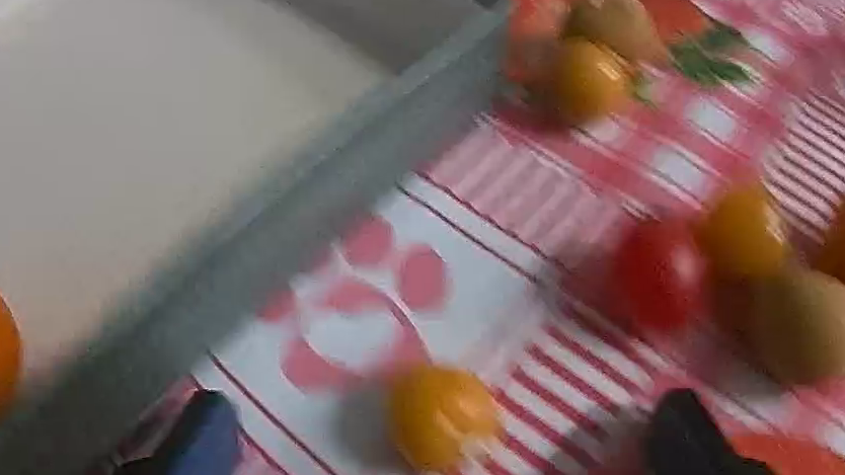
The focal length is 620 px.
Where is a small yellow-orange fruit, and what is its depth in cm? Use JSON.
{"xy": [444, 417], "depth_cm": 10.7}
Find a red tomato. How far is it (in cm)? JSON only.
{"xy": [662, 270], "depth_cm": 12.2}
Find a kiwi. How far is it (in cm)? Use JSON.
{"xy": [809, 326], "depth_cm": 11.3}
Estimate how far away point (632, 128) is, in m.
0.170
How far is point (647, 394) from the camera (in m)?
0.125
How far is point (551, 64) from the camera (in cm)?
16.3
